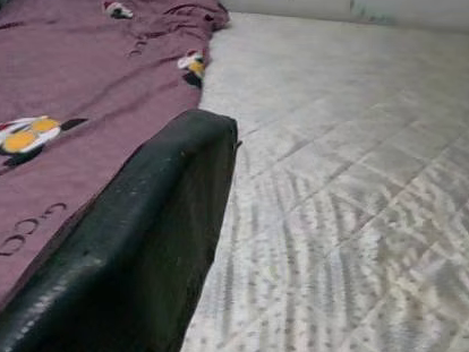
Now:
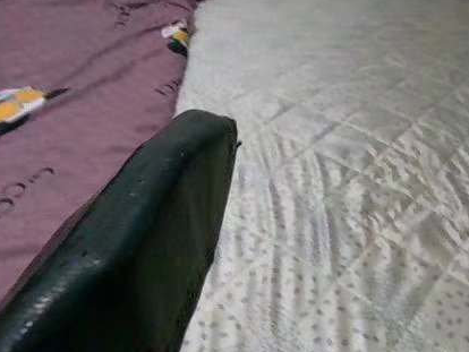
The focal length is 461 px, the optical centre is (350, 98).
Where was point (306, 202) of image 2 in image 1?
[320, 246]
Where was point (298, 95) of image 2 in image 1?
[312, 132]
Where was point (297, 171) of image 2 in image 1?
[311, 213]
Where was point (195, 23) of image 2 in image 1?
[210, 53]
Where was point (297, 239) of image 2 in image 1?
[311, 286]
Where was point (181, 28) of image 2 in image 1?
[197, 59]
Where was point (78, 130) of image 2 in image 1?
[92, 163]
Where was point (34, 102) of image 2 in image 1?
[50, 132]
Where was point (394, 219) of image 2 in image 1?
[410, 267]
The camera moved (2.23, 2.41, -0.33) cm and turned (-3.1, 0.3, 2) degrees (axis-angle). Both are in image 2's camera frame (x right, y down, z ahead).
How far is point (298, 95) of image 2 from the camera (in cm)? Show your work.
Match in image 1: (312, 132)
Lens distortion: small
Without the rotation = (312, 132) rotated by (3.1, -0.3, -2) degrees = (310, 108)
Parallax in y = 108 − 95 = 13 px
Pixels from centre = 108 − 98 = 10 px
Depth = (focal length × move down − pixels from centre × move ahead) / parallax = (461 × 2.41 − 10 × (-0.33)) / 13 = (1111.01 − (-3.3)) / 13 = 1114.31 / 13 = 85.7 cm
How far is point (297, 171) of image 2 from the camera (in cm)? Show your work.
Match in image 1: (311, 213)
Lens distortion: small
Without the rotation = (311, 213) rotated by (3.1, -0.3, -2) degrees = (313, 188)
Parallax in y = 188 − 171 = 17 px
Pixels from centre = 188 − 98 = 90 px
Depth = (focal length × move down − pixels from centre × move ahead) / parallax = (461 × 2.41 − 90 × (-0.33)) / 17 = (1111.01 − (-29.7)) / 17 = 1140.71 / 17 = 67.1 cm
